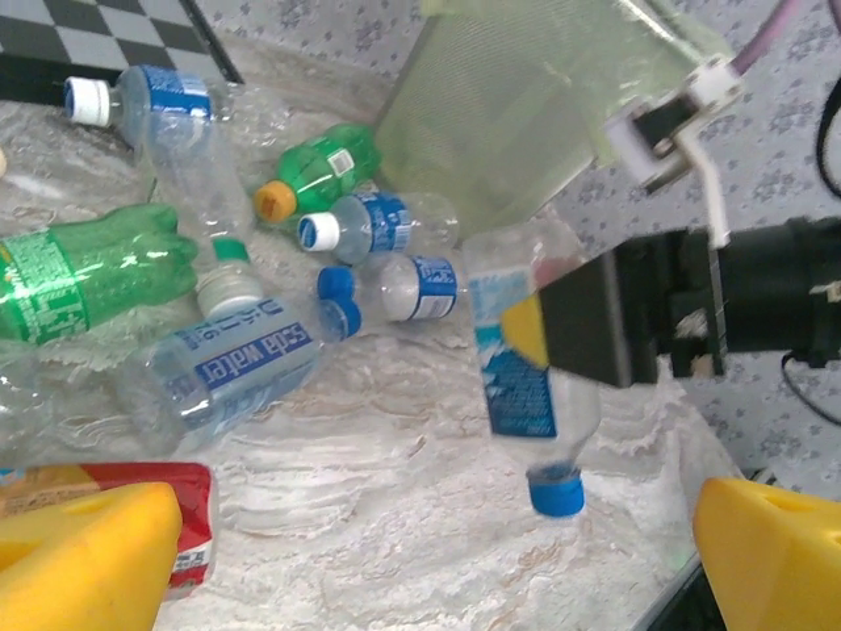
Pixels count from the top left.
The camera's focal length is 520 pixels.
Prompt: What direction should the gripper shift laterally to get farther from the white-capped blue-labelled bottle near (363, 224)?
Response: right

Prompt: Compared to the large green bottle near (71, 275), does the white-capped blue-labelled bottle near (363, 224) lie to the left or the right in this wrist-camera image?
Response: right

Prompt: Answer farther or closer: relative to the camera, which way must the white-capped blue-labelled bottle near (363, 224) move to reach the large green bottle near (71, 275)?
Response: closer

